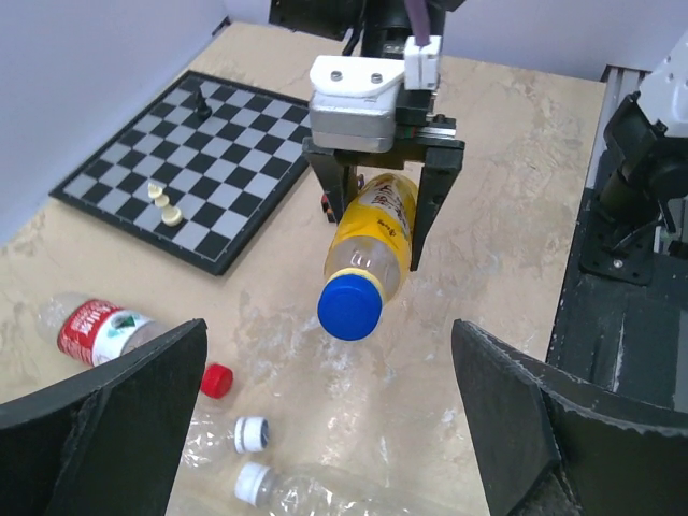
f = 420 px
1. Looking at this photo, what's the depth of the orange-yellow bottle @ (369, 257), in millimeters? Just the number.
226
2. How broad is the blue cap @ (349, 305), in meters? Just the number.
0.030
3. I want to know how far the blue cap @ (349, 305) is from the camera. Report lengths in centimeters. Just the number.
19.9
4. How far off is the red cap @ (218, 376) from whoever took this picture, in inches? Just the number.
15.8
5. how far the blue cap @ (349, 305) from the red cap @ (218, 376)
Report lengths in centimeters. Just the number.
25.4
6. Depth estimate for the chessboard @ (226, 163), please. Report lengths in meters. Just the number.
0.590
